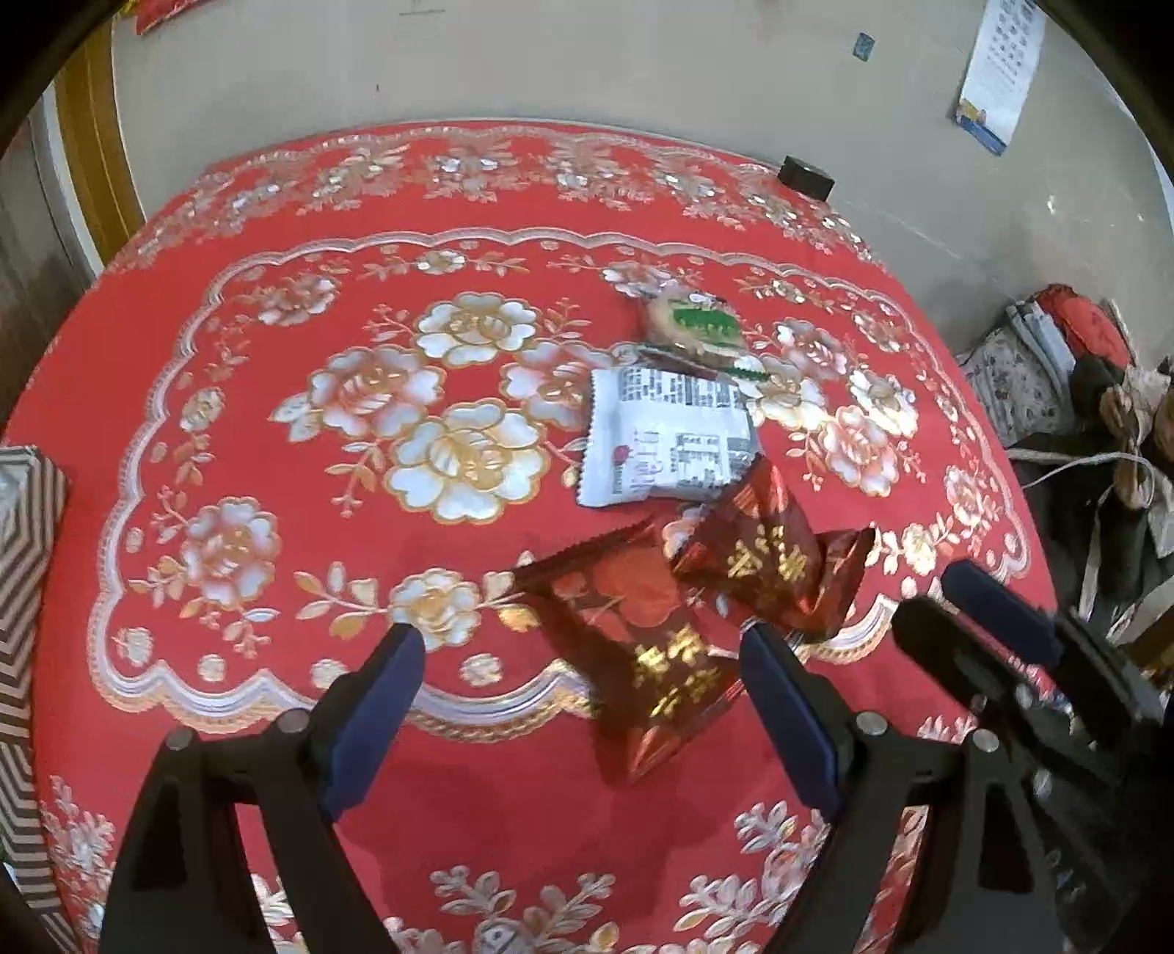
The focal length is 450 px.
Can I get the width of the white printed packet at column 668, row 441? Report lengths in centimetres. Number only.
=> 6.7
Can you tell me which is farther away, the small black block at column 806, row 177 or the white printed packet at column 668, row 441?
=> small black block
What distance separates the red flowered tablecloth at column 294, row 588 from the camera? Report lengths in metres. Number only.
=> 0.134
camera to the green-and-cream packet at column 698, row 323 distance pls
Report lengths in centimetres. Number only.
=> 19.8
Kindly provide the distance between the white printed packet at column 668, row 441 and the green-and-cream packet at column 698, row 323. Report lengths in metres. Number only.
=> 0.074
